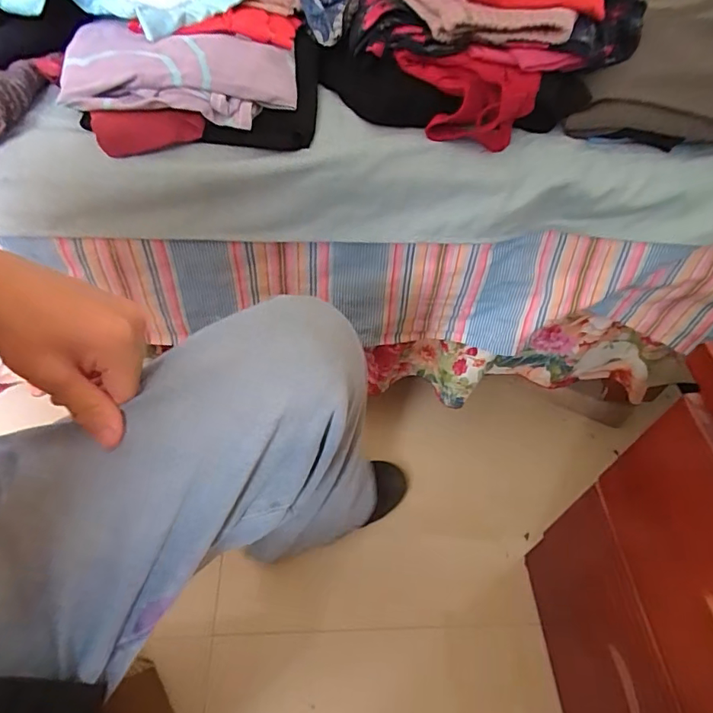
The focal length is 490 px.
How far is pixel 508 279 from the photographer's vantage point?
0.610 m

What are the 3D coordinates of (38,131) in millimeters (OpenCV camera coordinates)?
(-307, -217, 477)

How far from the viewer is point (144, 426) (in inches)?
13.13

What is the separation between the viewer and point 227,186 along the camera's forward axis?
1.628ft

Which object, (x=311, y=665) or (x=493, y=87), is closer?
(x=493, y=87)

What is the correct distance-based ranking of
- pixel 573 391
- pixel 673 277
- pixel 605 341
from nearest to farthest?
pixel 673 277, pixel 605 341, pixel 573 391

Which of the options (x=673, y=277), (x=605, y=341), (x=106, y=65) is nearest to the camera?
(x=106, y=65)

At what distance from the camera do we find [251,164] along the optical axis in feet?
1.599

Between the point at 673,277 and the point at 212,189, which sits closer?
the point at 212,189

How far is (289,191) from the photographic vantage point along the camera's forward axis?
50.6 centimetres

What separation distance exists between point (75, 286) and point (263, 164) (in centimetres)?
24.7

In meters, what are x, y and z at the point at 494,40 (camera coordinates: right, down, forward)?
(0.144, -0.329, 0.515)

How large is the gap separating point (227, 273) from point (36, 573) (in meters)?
0.355

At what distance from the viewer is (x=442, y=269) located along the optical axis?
577 millimetres

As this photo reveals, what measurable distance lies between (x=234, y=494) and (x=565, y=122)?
0.515m

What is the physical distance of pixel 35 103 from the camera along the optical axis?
487 millimetres

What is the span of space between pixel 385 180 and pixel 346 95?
0.126 m

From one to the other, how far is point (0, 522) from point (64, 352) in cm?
14.2

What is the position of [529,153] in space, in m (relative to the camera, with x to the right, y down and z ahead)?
(0.181, -0.213, 0.519)

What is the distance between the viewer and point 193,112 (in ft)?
1.518

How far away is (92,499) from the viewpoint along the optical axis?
33.8 cm

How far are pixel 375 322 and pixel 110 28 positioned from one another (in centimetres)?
41.3

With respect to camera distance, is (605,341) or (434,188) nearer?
(434,188)
